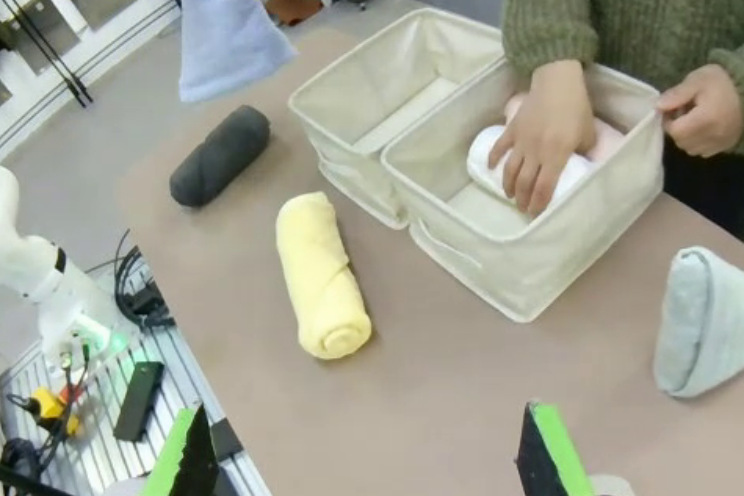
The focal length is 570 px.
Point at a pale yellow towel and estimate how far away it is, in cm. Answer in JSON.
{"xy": [334, 326], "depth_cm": 62.6}
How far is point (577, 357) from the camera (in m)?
0.57
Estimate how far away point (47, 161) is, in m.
3.38
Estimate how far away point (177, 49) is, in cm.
359.7
